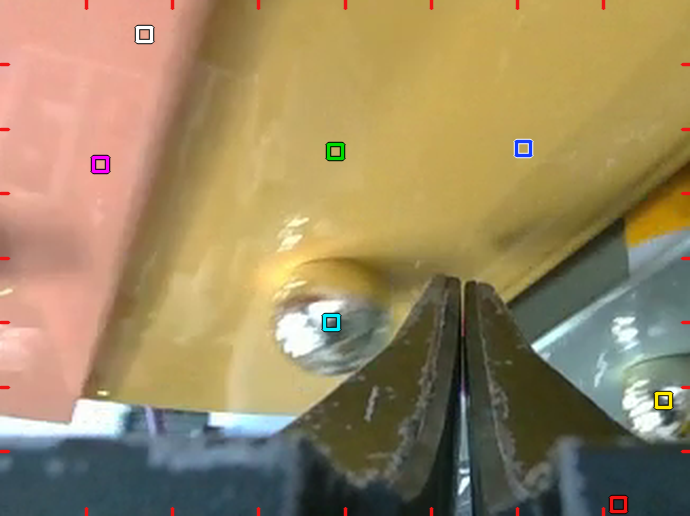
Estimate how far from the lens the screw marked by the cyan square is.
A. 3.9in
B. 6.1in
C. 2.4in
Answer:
B
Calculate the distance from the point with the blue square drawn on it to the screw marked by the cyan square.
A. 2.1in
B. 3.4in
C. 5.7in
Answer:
A
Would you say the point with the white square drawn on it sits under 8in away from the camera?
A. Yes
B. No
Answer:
A
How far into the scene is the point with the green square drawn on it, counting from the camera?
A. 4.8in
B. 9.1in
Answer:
A
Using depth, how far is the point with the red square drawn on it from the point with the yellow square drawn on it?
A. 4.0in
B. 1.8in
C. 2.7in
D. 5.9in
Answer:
D
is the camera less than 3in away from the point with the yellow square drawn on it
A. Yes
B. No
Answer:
B
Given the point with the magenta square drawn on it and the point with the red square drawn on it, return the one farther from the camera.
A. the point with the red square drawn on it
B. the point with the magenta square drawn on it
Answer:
B
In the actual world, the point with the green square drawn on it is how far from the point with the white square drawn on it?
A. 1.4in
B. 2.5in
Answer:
A
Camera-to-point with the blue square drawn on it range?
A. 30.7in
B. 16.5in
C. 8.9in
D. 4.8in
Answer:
D
